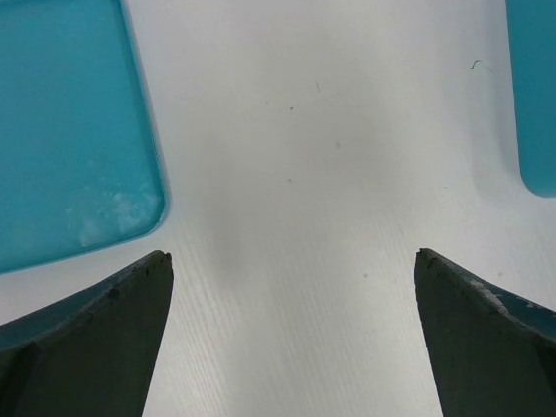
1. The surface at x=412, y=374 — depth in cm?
30 cm
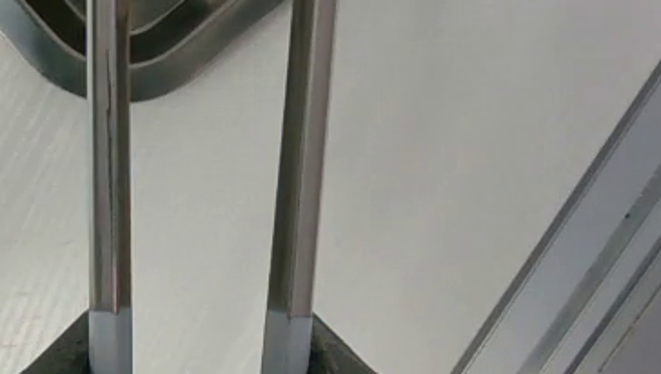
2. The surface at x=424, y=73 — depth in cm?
27 cm
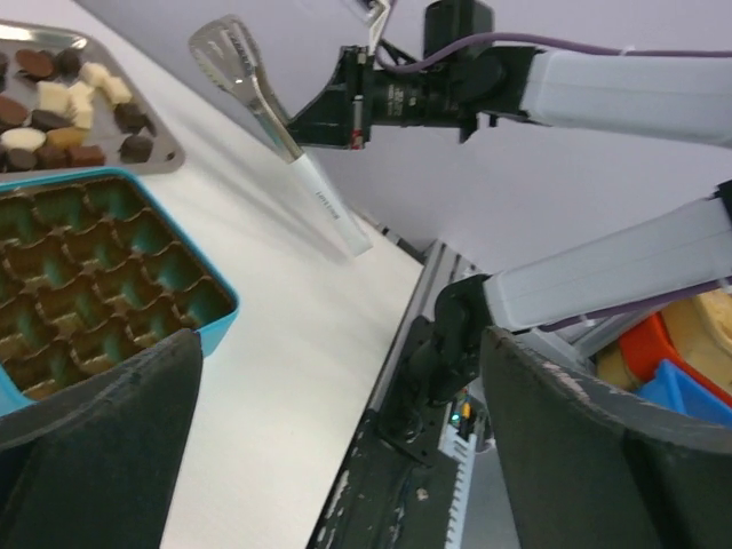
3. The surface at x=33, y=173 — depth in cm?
43 cm
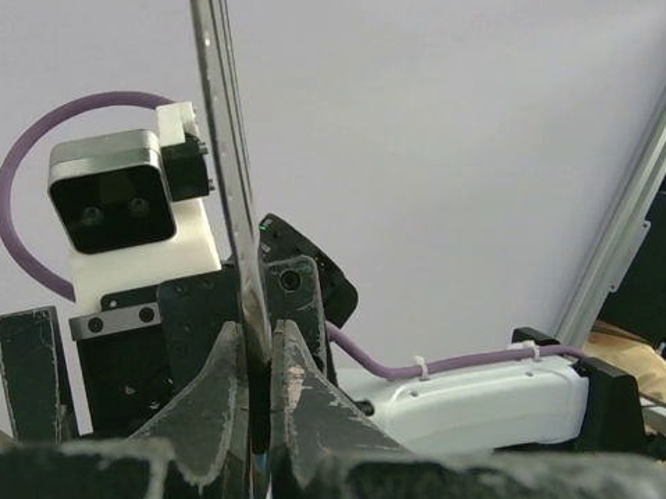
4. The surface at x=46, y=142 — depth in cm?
63 cm
